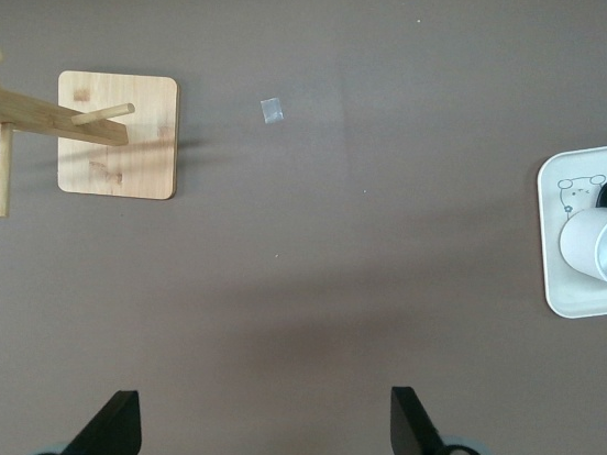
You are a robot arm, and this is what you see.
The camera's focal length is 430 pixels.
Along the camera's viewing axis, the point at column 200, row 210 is 57.8 centimeters out.
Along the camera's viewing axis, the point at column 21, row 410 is 61.4 centimeters out.
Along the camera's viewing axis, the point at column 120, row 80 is 55.7 centimeters out.
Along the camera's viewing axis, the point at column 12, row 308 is 60.0 centimeters out.
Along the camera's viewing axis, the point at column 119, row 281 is 59.1 centimeters out.
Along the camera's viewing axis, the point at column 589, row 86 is 54.6 centimeters out.
